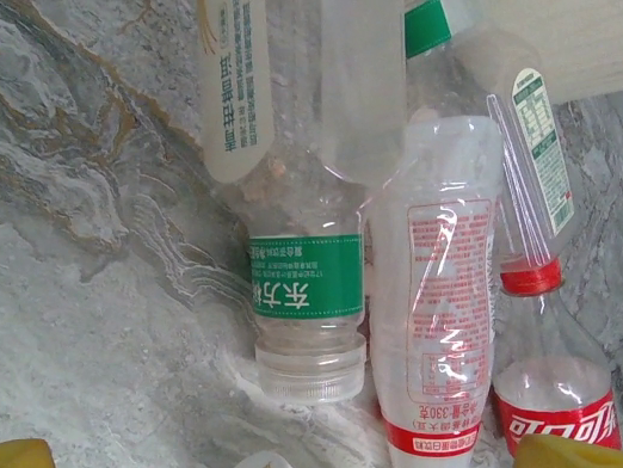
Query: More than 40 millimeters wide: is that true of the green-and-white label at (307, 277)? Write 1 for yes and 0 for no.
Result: 0
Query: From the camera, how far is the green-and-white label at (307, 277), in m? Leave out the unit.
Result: 0.153
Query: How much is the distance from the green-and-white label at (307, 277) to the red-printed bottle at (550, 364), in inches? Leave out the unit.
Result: 7.8
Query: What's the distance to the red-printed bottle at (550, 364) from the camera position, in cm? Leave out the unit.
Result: 27.2
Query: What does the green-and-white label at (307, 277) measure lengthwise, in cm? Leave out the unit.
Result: 3.8
